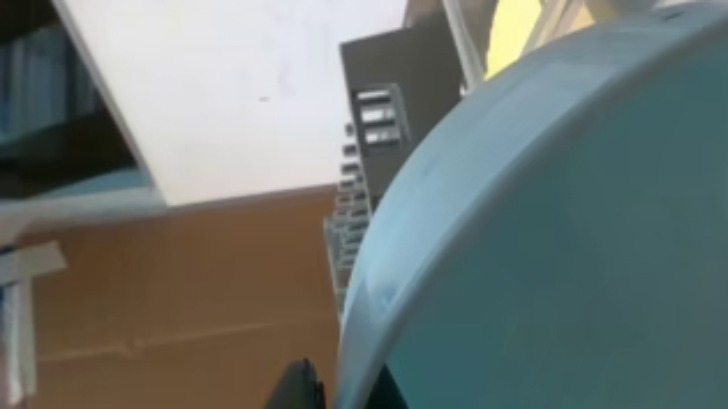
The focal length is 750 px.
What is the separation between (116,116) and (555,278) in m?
0.897

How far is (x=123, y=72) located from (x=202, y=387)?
20.88 inches

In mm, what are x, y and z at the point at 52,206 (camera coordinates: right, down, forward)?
(-531, 4, 1254)

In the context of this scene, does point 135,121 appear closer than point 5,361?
Yes

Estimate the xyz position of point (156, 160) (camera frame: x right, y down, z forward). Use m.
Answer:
(-0.310, -0.066, 1.101)

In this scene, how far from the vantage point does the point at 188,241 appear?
1.242 meters

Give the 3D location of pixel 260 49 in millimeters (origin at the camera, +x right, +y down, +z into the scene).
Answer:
(-120, -179, 850)

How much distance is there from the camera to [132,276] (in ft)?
4.014

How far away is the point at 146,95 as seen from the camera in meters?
0.910

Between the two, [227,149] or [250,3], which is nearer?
[250,3]

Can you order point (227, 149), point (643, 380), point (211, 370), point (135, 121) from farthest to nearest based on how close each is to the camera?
point (211, 370)
point (227, 149)
point (135, 121)
point (643, 380)

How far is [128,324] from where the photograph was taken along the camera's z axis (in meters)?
1.196

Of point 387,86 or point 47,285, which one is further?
point 47,285

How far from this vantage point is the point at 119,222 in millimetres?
1257

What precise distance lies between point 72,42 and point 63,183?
51.9 centimetres

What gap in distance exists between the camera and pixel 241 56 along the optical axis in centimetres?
86.0

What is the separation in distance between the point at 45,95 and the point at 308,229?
45.8 cm

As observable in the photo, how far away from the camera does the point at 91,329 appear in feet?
3.918

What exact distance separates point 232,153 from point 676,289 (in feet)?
3.323

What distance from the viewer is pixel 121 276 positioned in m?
1.224

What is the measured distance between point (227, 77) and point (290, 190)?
0.388 m

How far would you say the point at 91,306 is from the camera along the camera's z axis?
120.8 cm

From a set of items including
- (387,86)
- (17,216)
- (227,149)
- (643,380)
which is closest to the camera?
(643,380)
